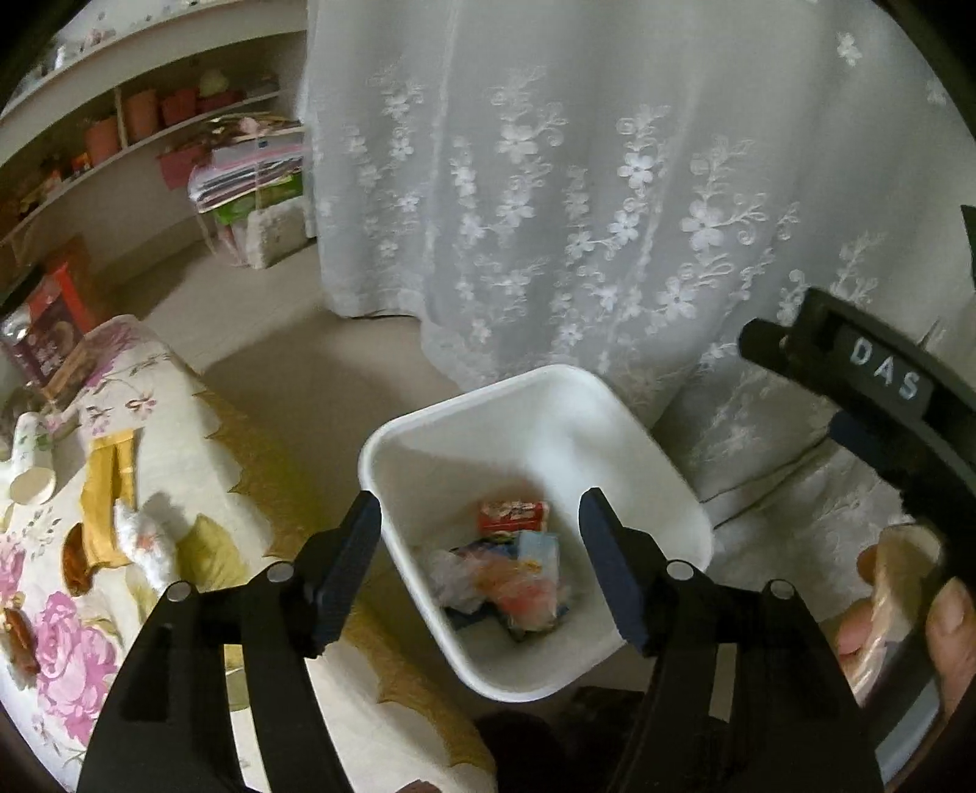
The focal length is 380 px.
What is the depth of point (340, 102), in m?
0.375
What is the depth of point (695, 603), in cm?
6.3
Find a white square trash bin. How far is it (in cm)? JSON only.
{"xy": [634, 440], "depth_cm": 30.6}
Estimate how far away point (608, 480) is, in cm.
35.8
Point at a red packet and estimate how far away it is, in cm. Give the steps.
Location: (510, 516)
Opposite edges: (478, 521), (547, 514)
Size in pixels = √((547 − 478)² + (521 − 514)²) = 69 px
True size ≈ 8.7 cm
Distance from the camera = focal length × true size ÷ size in pixels = 380 × 8.7 ÷ 69 = 47.9 cm
